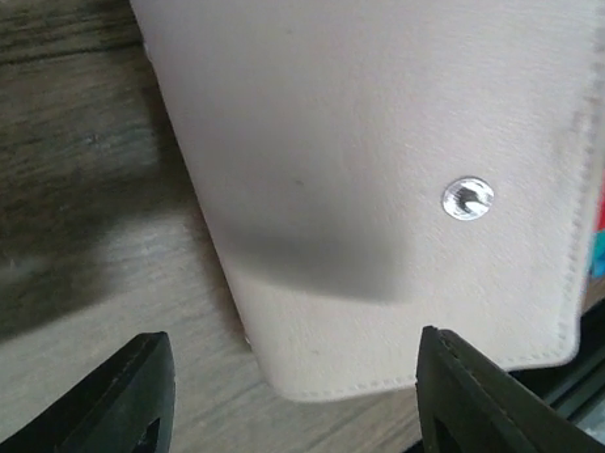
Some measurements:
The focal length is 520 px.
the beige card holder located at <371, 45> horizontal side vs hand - Right
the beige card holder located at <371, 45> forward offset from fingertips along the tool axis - 12 mm
